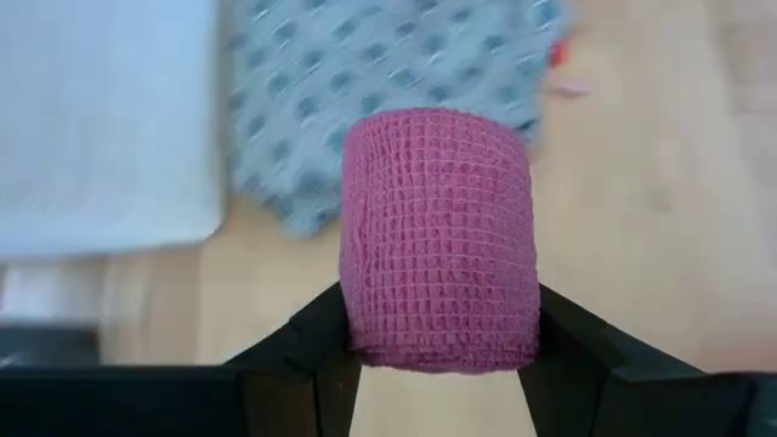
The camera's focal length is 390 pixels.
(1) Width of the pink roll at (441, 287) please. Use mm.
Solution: 44 millimetres
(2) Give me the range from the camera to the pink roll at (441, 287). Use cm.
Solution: 7.6 centimetres
